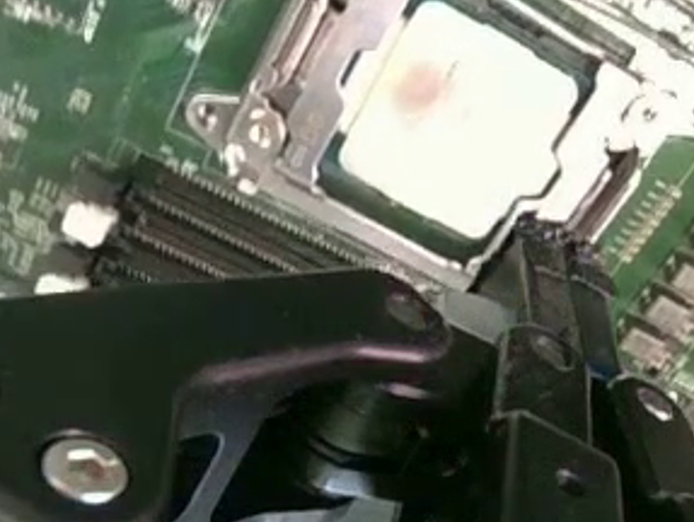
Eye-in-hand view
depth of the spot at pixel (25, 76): 222 mm
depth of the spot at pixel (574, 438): 96 mm
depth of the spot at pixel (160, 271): 239 mm
